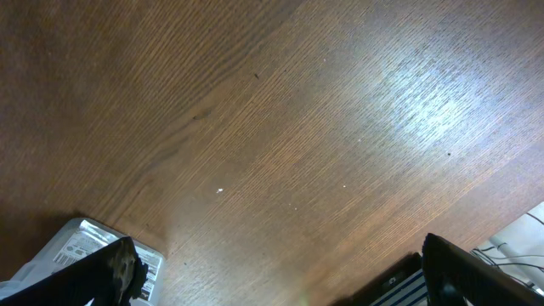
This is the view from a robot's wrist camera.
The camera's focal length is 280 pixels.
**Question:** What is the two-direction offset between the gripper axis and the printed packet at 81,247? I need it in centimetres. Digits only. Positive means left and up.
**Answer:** (+17.7, -11.7)

